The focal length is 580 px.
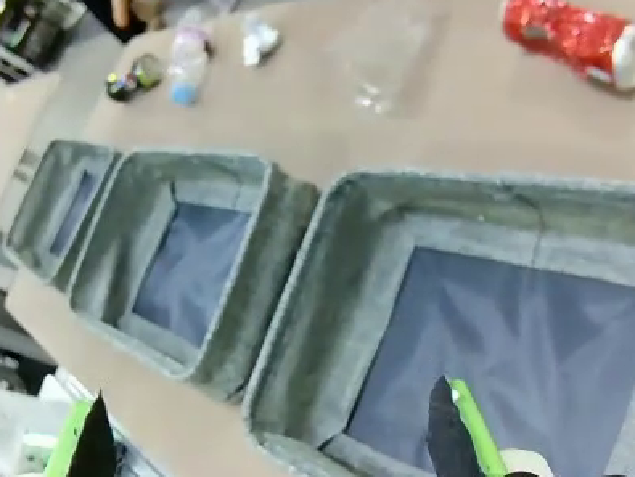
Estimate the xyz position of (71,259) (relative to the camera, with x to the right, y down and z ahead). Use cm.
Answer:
(-32.8, 2.8, 74.1)

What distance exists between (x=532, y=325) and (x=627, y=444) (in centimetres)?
10.9

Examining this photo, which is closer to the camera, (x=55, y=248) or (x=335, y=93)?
(x=335, y=93)

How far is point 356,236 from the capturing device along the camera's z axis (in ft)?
1.572

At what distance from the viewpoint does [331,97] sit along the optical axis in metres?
0.636

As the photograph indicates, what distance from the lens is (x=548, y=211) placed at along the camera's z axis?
0.380 m

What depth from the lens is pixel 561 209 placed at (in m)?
0.372

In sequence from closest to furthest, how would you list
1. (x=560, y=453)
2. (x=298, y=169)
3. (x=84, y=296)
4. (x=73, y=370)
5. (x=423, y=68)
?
1. (x=560, y=453)
2. (x=423, y=68)
3. (x=298, y=169)
4. (x=84, y=296)
5. (x=73, y=370)

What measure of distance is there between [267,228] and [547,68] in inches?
11.17

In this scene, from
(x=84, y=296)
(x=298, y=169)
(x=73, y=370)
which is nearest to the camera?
(x=298, y=169)

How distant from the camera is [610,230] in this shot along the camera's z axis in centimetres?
36.1

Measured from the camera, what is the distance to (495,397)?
385mm

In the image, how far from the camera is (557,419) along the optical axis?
35.2cm

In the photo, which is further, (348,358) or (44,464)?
(44,464)

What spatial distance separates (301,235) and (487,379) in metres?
0.222

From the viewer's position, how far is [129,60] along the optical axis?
42.87 inches

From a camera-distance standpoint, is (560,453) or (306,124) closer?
(560,453)

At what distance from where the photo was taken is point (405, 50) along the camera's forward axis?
58.9cm

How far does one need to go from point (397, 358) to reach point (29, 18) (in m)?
5.019

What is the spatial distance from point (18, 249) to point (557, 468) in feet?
3.003

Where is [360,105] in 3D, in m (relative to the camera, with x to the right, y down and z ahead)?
(0.047, -0.138, 0.603)

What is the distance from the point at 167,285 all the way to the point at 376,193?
0.326m

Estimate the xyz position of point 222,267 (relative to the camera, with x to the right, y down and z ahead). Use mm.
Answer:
(-102, 31, 632)
